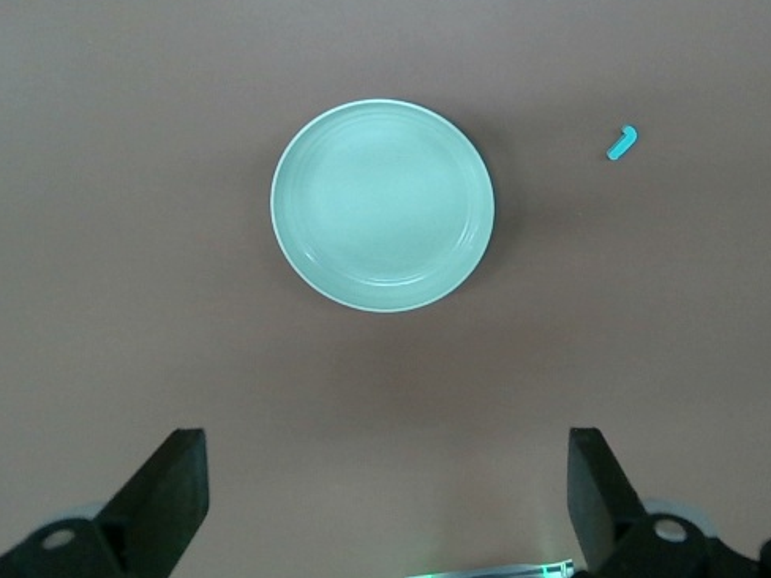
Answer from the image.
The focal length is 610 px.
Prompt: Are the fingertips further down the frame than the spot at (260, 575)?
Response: no

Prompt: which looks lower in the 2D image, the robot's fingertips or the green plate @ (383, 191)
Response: the robot's fingertips

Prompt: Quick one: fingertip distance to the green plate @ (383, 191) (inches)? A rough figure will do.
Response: 16 in

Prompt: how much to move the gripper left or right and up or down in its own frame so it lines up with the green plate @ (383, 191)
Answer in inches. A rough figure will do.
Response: left: 1 in / up: 2 in

